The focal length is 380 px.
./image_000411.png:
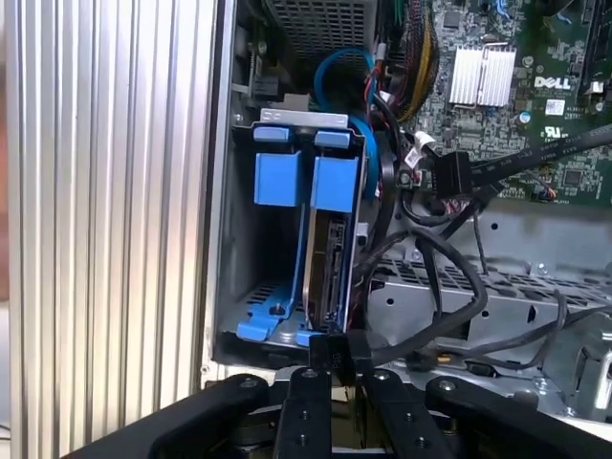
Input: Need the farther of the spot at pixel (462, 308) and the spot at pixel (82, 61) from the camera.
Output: spot at pixel (82, 61)
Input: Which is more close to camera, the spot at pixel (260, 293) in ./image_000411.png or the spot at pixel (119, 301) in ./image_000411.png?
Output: spot at pixel (260, 293) in ./image_000411.png
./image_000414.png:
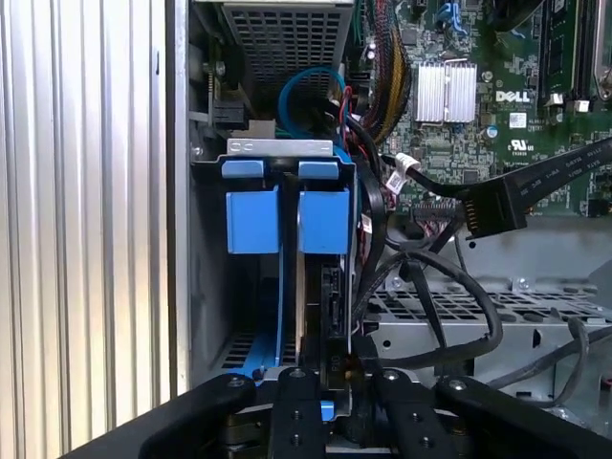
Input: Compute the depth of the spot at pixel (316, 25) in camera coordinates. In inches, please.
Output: 6.3
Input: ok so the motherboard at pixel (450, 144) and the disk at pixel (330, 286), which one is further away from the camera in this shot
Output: motherboard
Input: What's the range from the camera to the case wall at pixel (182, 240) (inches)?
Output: 5.8
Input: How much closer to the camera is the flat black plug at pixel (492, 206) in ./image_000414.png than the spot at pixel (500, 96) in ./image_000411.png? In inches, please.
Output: 7.5
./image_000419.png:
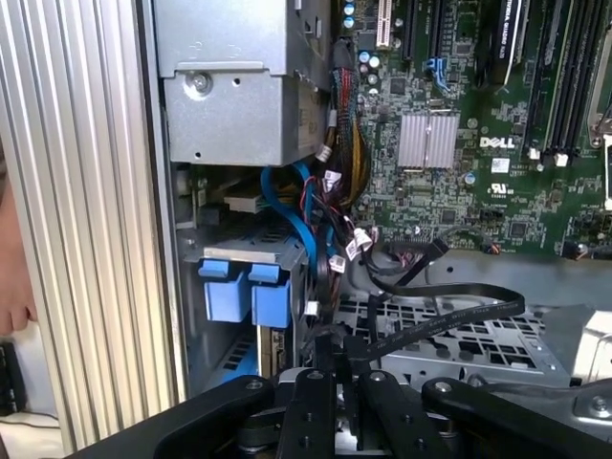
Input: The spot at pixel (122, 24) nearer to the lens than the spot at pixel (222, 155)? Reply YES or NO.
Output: NO
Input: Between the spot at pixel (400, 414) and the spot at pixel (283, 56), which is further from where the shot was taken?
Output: spot at pixel (283, 56)
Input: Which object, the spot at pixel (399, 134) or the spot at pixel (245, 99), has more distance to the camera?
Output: spot at pixel (399, 134)
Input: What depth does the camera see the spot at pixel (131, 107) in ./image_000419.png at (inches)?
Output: 14.6
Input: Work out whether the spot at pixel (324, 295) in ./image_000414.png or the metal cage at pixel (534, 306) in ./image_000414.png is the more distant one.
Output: metal cage at pixel (534, 306) in ./image_000414.png
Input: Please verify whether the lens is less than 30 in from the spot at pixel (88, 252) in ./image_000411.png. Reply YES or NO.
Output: YES
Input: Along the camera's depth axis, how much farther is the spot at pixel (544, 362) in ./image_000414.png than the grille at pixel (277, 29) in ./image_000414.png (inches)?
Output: 1.8
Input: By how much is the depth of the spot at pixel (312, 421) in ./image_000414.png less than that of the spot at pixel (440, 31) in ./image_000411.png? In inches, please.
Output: 8.1
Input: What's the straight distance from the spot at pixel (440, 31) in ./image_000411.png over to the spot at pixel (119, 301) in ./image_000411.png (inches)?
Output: 15.1
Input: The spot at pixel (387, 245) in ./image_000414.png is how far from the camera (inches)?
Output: 11.7
